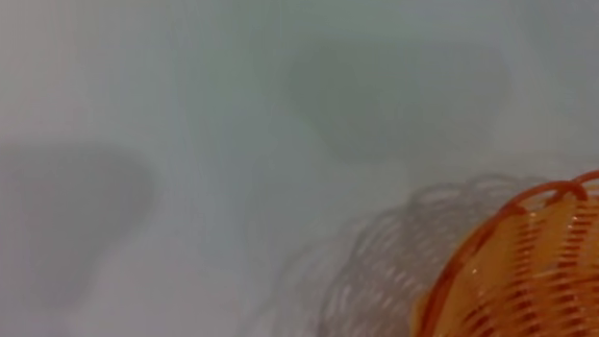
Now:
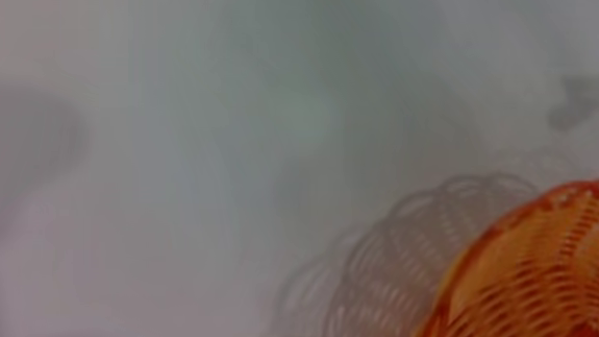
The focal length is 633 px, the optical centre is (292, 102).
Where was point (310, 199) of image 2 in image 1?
[526, 177]
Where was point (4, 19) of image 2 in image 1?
[289, 20]
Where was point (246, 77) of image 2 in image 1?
[464, 72]
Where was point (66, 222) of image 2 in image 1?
[347, 178]
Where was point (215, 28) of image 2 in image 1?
[436, 32]
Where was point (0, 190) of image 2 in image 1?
[300, 149]
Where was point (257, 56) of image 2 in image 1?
[471, 56]
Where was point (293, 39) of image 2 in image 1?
[496, 42]
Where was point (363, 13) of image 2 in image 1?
[550, 22]
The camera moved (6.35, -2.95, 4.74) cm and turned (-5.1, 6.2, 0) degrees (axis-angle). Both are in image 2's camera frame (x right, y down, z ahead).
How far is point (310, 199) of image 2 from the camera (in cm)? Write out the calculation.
Match in image 1: (526, 177)
Lens distortion: small
With the camera's turn undone = (526, 177) rotated by (5.1, -6.2, 0) degrees = (450, 119)
Parallax in x = 450 - 310 = 140 px
Pixels from centre = 450 - 292 = 158 px
Depth = (focal length × move right - pixels from centre × move ahead) / parallax = (633 × 6.35 - 158 × 4.74) / 140 = (4019.55 - 748.92) / 140 = 3270.63 / 140 = 23.4 cm
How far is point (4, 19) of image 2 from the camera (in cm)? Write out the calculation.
Match in image 1: (289, 20)
Lens distortion: small
With the camera's turn undone = (289, 20) rotated by (5.1, -6.2, 0) degrees = (220, -39)
Parallax in x = 220 - 4 = 216 px
Pixels from centre = 220 - 292 = -72 px
Depth = (focal length × move right - pixels from centre × move ahead) / parallax = (633 × 6.35 - (-72) × 4.74) / 216 = (4019.55 - (-341.28)) / 216 = 4360.83 / 216 = 20.2 cm
